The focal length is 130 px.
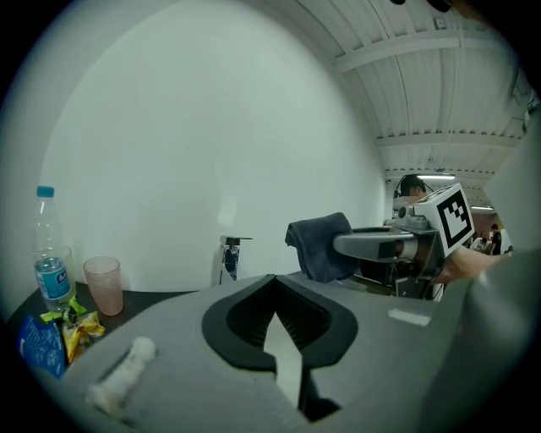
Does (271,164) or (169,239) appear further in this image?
(271,164)

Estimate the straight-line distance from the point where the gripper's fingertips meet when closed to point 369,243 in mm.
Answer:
109

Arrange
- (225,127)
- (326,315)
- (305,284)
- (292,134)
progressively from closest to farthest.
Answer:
(326,315), (305,284), (225,127), (292,134)

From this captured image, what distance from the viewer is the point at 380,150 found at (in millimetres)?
2052

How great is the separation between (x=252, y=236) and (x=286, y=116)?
1.660 feet

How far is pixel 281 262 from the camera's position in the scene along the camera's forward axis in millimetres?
485

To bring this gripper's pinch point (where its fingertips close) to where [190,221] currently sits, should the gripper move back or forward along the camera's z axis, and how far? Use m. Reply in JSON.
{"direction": "forward", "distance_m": 0.177}

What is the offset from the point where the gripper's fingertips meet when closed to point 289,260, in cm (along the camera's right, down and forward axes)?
(6.8, 13.4, 40.1)

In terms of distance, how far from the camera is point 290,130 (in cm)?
47.6

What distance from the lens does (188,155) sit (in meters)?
0.267

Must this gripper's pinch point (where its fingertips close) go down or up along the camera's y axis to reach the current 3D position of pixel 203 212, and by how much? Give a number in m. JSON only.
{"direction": "up", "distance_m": 0.062}

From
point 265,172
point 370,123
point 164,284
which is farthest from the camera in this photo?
point 370,123

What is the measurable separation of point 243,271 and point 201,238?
0.168 m

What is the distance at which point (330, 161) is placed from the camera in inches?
26.97

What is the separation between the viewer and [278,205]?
45.9 centimetres

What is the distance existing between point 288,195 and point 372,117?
2400 mm

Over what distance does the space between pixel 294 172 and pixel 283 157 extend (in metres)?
0.078

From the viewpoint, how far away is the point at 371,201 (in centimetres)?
142.5

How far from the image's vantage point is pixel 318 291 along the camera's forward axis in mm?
76

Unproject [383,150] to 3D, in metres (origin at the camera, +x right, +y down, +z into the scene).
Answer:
(2.382, -1.402, 2.016)

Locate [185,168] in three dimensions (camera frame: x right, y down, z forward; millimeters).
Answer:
(-209, -115, 267)

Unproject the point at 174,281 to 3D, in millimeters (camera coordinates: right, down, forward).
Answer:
(-248, 168, 260)

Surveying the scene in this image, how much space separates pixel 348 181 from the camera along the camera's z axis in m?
0.876

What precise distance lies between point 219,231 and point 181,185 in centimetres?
15.3

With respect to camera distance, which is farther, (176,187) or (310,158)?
(310,158)

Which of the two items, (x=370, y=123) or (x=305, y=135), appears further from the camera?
(x=370, y=123)

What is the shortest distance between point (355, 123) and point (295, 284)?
171.2cm
